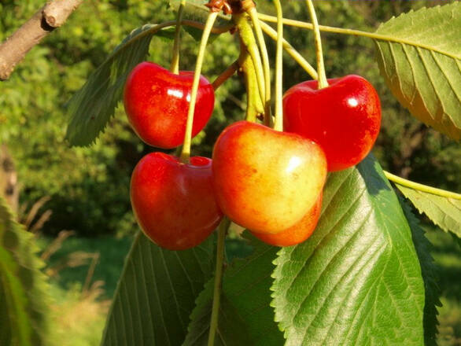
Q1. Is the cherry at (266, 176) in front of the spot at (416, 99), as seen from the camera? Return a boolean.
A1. true

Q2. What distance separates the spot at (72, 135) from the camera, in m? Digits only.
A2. 0.299

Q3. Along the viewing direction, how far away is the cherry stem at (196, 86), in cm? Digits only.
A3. 20.3

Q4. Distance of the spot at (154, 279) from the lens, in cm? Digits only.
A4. 27.2

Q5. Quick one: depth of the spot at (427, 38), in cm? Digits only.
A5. 23.4

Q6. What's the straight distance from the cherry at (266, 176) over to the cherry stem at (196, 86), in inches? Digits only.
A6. 1.3

